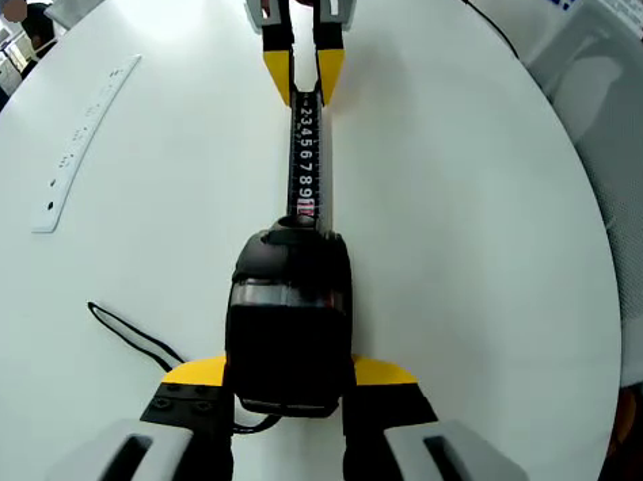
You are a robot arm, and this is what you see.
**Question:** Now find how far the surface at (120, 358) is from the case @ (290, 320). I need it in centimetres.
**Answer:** 16.0 cm or so.

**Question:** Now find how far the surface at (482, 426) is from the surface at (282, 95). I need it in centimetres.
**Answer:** 28.1 cm or so.

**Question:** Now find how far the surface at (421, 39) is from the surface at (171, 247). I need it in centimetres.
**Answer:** 37.0 cm or so.

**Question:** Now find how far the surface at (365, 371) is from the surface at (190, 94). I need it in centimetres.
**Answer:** 29.5 cm or so.

